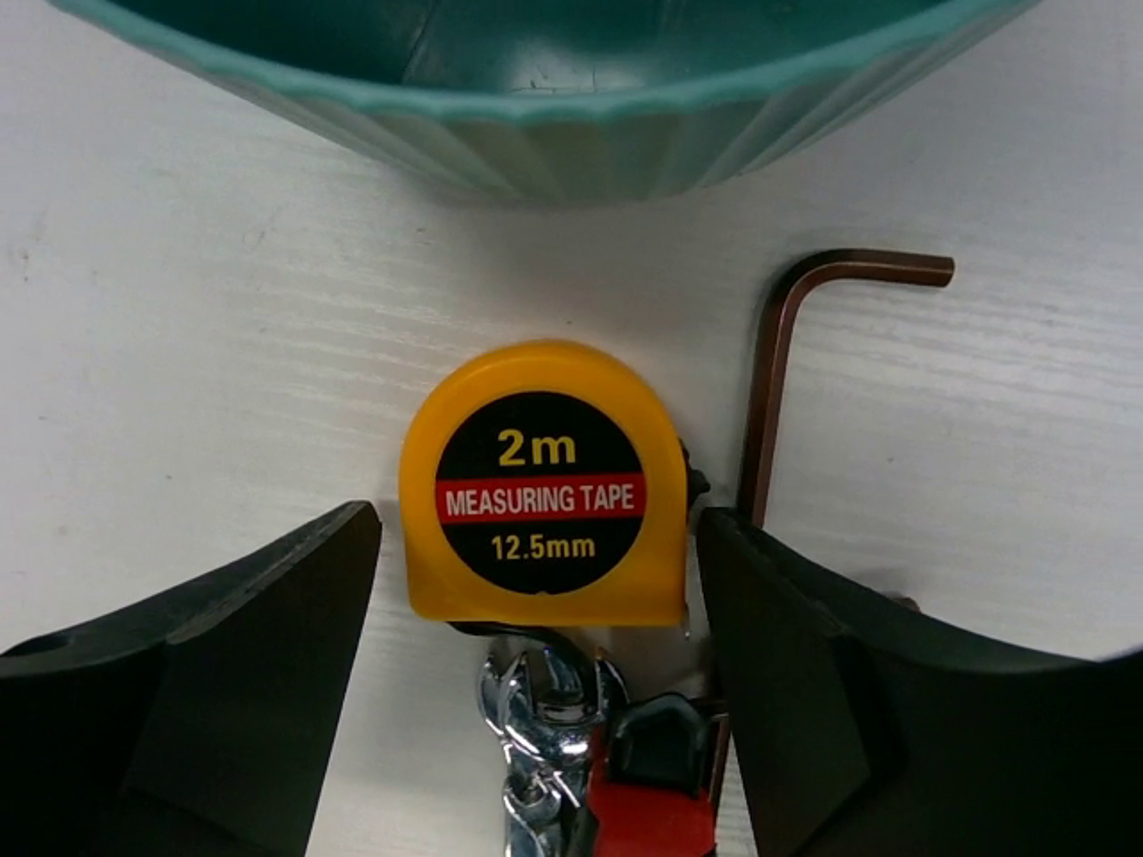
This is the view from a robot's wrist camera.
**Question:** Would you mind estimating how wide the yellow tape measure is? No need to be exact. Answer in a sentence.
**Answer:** It's about 5 cm across.

